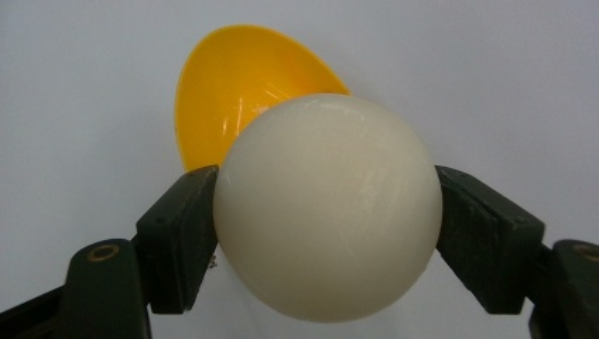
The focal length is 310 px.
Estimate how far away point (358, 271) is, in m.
0.078
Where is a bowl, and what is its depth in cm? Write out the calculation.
Location: (233, 85)
Opposite edges: (176, 120), (307, 48)
Span in pixels = sqrt((307 - 176)^2 + (120 - 48)^2) = 149 px
Real span ≈ 6.8 cm
Depth = focal length * real span / span in pixels = 310 * 6.8 / 149 = 14.1 cm
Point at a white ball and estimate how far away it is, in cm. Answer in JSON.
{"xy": [328, 205], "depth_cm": 7.9}
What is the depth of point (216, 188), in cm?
9.1
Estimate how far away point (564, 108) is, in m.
0.177
